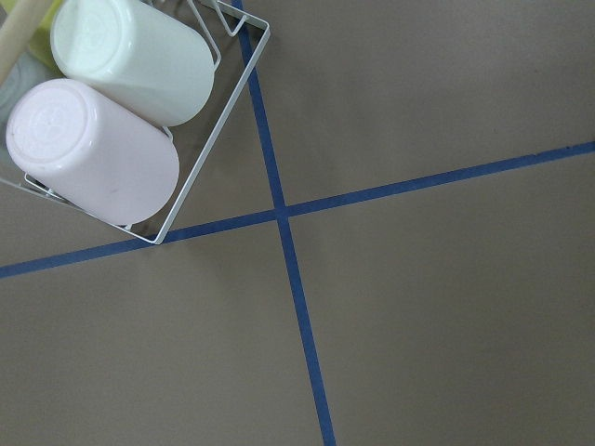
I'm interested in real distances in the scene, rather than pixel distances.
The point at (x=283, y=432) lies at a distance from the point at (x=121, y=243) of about 21 cm.
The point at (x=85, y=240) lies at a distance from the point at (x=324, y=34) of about 29 cm.
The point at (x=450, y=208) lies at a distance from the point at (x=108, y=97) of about 29 cm.
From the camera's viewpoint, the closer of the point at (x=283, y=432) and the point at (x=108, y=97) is the point at (x=108, y=97).
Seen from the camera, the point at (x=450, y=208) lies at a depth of 38 cm.
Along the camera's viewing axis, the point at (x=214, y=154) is 39 cm out.
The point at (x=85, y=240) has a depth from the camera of 38 cm.
